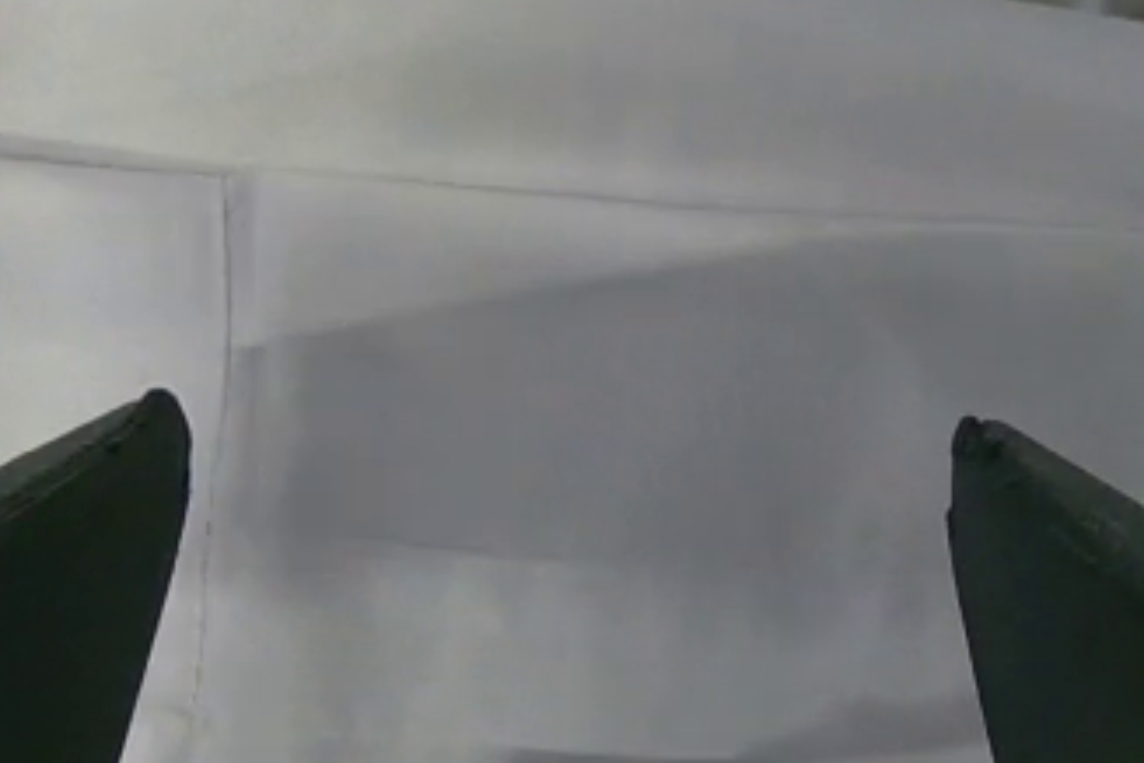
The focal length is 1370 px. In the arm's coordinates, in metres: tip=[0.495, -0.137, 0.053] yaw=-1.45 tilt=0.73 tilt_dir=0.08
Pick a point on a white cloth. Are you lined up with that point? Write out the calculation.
White cloth: pixel (572, 278)
Spot straight below the gripper: (566, 371)
Offset right in the image ≈ 0.001 m
Offset up in the image ≈ 0.013 m
Image right, in the arm's axes = (cos(yaw), sin(yaw)) = (cos(-1.45), sin(-1.45)) = (0.121, -0.993)
Image up, in the arm's axes = (-sin(yaw), cos(yaw)) = (0.993, 0.121)
Move = offset right · image right + offset up · image up = 0.001 · (0.121, -0.993) + 0.013 · (0.993, 0.121) = (0.013, 0.001) m
Goal = tip + move = (0.495, -0.137) + (0.013, 0.001) = (0.508, -0.136) m
Distance to move = √(0.013² + 0.001²) = 0.013 m
Lined up (within 0.02 m)? 0.013 < 0.02, so yes
